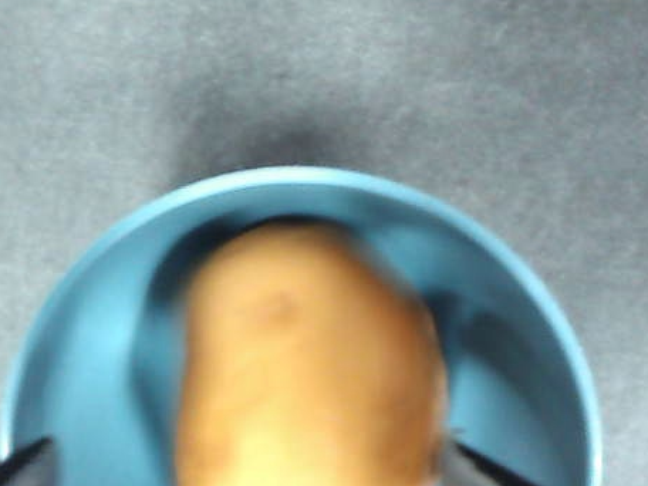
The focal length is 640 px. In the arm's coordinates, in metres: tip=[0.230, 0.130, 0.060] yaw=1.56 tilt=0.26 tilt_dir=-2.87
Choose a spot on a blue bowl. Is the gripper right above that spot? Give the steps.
Blue bowl: pixel (97, 401)
Where the gripper would land: (256, 451)
Gap right in the image ≈ -0.041 m
Gap up in the image ≈ 0.004 m
Image right, in the arm's axes = (cos(yaw), sin(yaw)) = (cos(1.56), sin(1.56)) = (0.011, 1.000)
Image up, in the arm's axes = (-sin(yaw), cos(yaw)) = (-1.000, 0.011)
Move = gap right × image right + gap up × image up = -0.041 × (0.011, 1.000) + 0.004 × (-1.000, 0.011) = (-0.004, -0.041) m
Goal = tip + move = (0.230, 0.130) + (-0.004, -0.041) = (0.226, 0.089) m
Length of the move = √((-0.004)² + (-0.041)²) = 0.041 m
Lined up (within 0.02 m)? 0.041 ≥ 0.02, so no
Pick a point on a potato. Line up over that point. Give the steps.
Potato: pixel (306, 436)
Where the gripper would land: (256, 451)
Gap right in the image ≈ 0.010 m
Gap up in the image ≈ 0.006 m
Image right, in the arm's axes = (cos(yaw), sin(yaw)) = (cos(1.56), sin(1.56)) = (0.011, 1.000)
Image up, in the arm's axes = (-sin(yaw), cos(yaw)) = (-1.000, 0.011)
Move = gap right × image right + gap up × image up = 0.010 × (0.011, 1.000) + 0.006 × (-1.000, 0.011) = (-0.006, 0.010) m
Goal = tip + move = (0.230, 0.130) + (-0.006, 0.010) = (0.224, 0.140) m
Length of the move = √((-0.006)² + 0.010²) = 0.012 m
Already lined up (within 0.02 m)? 0.012 < 0.02, so yes
